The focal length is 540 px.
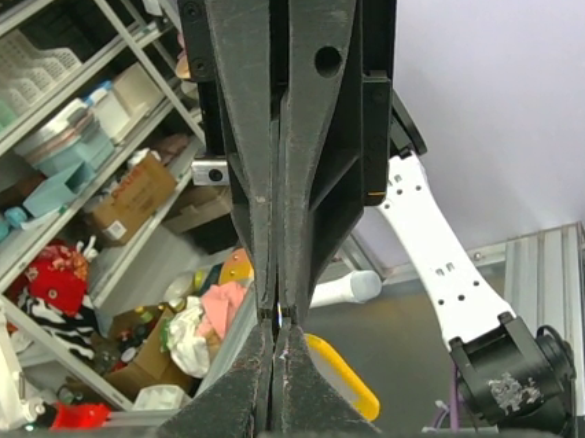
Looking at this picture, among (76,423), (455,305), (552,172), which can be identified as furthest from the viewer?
(76,423)

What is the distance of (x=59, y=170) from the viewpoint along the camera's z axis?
2.195 metres

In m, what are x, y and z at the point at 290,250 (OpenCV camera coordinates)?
(-0.001, 0.009, 0.151)

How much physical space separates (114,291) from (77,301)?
58.1 centimetres

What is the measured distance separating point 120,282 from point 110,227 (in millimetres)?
432

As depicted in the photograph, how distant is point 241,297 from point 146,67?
1241 mm

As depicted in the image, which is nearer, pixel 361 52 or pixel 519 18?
pixel 361 52

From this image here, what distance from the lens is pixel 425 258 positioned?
487 mm

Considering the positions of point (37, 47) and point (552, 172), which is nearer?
point (552, 172)

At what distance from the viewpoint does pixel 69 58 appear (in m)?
2.434

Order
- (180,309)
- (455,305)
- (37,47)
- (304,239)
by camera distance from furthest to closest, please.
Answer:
(37,47) → (180,309) → (455,305) → (304,239)

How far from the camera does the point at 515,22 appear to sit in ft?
1.834

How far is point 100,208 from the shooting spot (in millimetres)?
2207

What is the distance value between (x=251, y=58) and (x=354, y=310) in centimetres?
68.4

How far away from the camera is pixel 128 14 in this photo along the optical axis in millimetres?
2640

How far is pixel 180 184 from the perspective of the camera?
102.78 inches

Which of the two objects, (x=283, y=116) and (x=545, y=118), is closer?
(x=283, y=116)

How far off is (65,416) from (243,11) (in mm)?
919

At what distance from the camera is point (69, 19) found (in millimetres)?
2615

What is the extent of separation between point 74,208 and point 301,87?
212.2 cm

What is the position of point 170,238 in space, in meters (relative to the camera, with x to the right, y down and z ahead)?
(-0.656, 0.108, 2.930)

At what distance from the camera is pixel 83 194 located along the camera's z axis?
7.035ft

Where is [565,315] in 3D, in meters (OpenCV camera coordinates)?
(0.309, 0.109, 0.595)
